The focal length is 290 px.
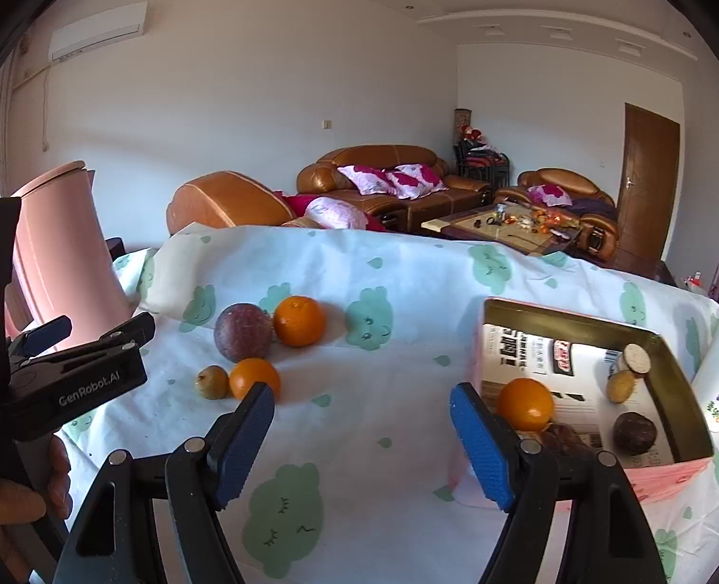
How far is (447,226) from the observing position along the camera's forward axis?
1610 mm

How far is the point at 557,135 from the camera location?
2.908 m

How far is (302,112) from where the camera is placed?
2307 mm

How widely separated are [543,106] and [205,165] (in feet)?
13.840

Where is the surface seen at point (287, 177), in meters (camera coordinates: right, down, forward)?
(-0.656, -1.061, 2.481)

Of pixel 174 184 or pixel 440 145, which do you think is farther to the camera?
pixel 440 145

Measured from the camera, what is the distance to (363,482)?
13.9cm

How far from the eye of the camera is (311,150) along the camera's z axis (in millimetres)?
2536

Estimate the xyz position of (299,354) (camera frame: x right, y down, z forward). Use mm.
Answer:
(-50, 53, 237)

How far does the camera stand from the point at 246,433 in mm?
79

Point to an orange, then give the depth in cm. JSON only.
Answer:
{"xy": [301, 320], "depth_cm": 23.6}

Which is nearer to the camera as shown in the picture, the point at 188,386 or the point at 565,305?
the point at 188,386

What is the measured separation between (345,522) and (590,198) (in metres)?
3.897

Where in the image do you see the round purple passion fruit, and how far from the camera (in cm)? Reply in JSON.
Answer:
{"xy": [244, 332], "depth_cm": 20.8}

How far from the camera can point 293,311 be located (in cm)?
23.8

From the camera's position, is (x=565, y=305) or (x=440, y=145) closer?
(x=565, y=305)

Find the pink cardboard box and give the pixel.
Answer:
[660,478]

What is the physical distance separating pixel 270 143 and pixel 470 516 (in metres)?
2.681

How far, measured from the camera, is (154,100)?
1.389 m

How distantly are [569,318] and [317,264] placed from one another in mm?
243
